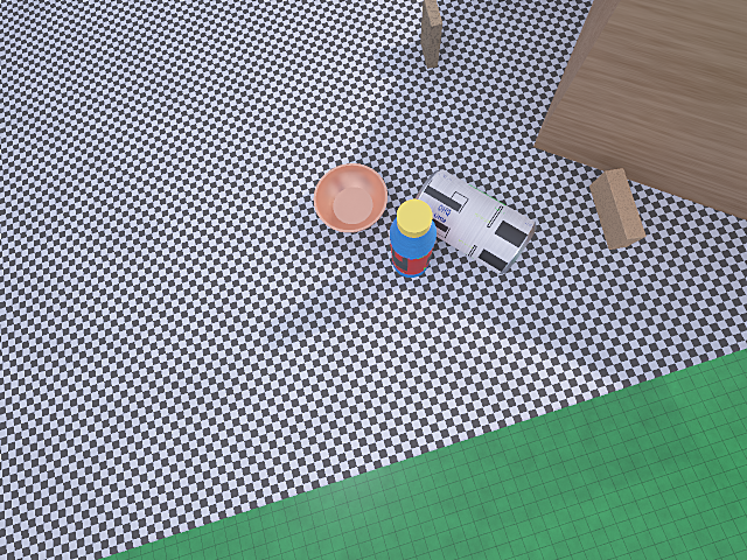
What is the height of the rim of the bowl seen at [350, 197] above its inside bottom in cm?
~2 centimeters

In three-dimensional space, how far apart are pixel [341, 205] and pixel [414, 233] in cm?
~17 centimeters

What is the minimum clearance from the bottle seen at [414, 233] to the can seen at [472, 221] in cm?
~1 centimeter

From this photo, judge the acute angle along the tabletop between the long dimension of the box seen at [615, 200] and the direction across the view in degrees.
~82 deg

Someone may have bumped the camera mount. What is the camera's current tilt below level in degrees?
~76 deg

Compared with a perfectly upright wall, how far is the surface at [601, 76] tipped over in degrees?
~0 deg

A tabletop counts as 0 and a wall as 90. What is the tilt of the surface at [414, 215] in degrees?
~0 deg

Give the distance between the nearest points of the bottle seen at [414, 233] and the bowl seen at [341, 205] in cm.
~3 centimeters

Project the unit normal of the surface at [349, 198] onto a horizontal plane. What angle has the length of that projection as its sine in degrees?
~0 deg

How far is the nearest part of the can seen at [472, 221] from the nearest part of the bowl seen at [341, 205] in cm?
~3 centimeters

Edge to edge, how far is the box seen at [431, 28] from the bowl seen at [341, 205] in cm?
~18 centimeters

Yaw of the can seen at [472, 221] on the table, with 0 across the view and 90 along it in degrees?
~35 deg

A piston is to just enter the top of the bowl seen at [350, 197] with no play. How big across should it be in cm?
~8 centimeters

